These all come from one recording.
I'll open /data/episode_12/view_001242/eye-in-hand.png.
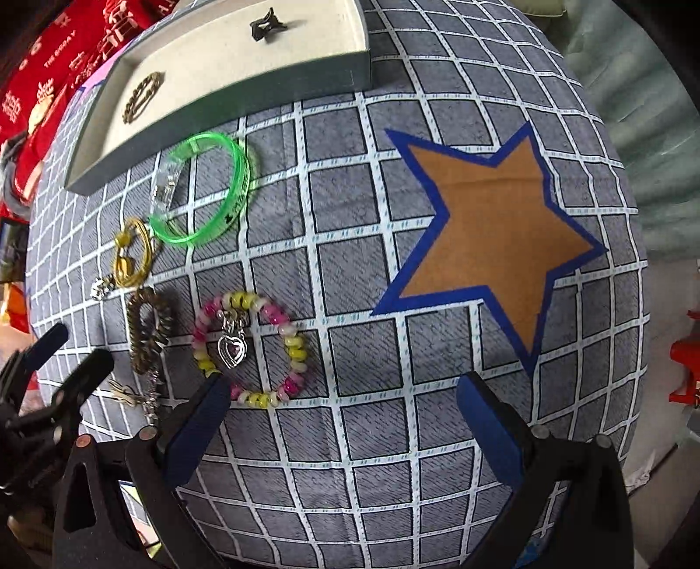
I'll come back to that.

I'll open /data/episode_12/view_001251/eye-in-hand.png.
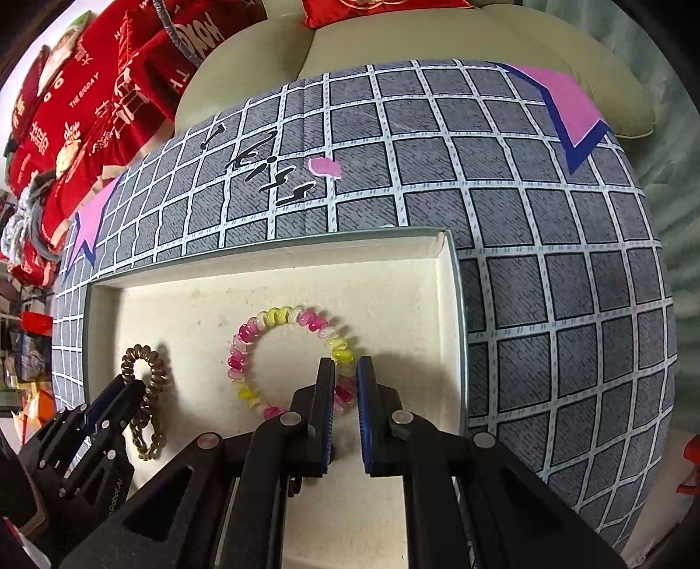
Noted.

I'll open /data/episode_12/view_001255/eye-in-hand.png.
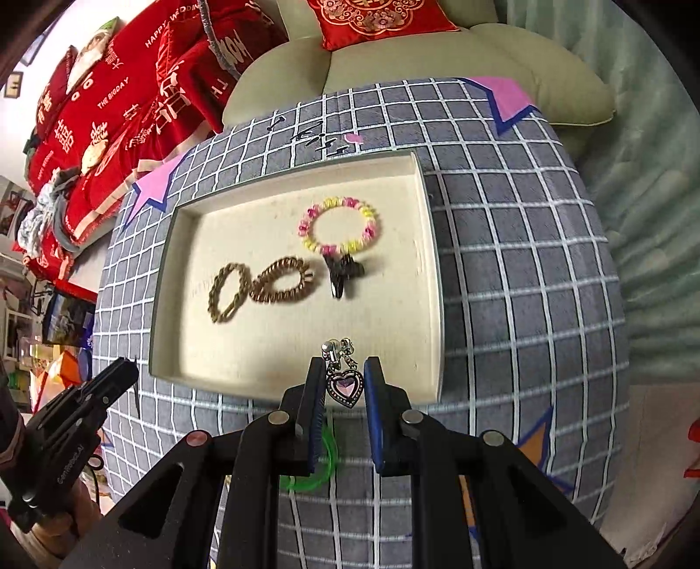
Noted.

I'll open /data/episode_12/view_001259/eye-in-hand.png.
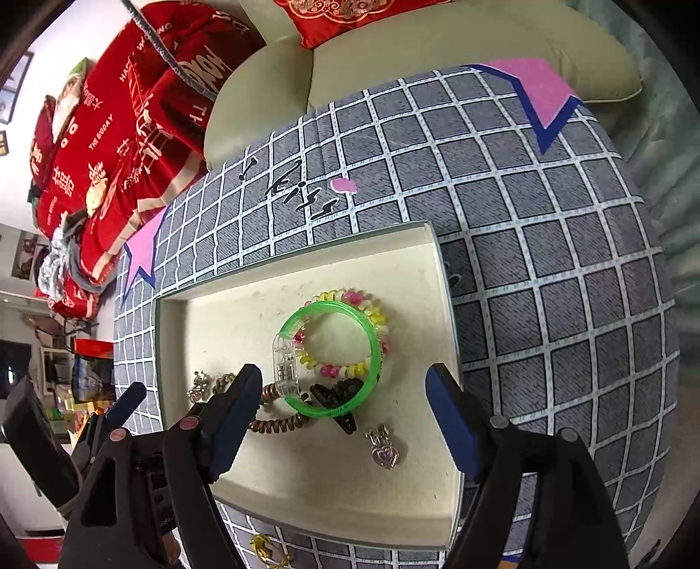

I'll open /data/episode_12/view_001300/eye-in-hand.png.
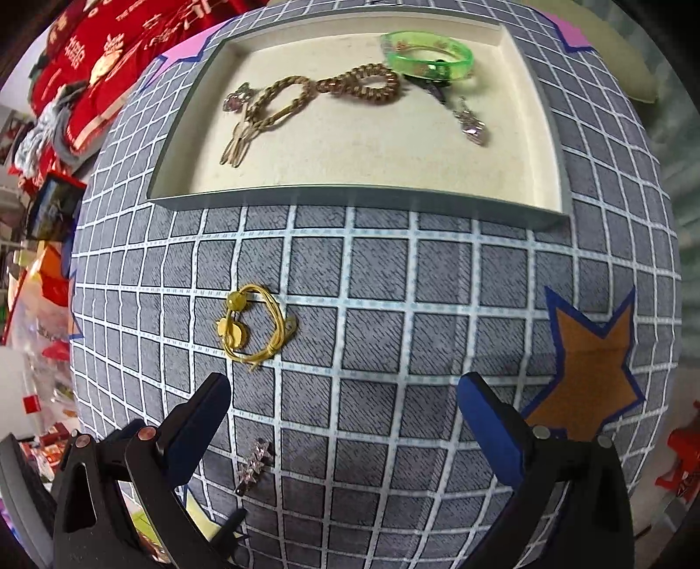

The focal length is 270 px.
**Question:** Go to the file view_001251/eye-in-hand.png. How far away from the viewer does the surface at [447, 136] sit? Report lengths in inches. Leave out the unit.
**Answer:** 5.6

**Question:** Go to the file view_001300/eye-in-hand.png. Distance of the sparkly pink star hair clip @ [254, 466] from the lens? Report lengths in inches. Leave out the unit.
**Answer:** 6.4

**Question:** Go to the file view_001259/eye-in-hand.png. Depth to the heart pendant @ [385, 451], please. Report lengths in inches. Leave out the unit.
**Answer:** 6.3

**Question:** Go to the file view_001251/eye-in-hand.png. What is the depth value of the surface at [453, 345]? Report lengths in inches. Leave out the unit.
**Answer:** 4.0

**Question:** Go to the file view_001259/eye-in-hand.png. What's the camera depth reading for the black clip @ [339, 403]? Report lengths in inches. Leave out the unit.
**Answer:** 6.5

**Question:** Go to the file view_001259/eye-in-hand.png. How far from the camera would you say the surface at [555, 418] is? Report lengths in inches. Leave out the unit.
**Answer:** 4.8

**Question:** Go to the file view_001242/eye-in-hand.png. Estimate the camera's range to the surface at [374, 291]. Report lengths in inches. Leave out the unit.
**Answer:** 5.3

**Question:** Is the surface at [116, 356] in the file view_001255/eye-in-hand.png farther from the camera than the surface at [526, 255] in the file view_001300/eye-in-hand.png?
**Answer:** Yes.

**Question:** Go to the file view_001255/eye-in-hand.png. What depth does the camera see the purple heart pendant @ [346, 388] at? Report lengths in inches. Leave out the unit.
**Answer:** 4.8

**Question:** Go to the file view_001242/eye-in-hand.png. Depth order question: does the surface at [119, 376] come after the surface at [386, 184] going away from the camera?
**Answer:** Yes.

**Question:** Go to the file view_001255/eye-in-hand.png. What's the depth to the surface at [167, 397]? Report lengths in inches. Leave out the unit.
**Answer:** 10.2

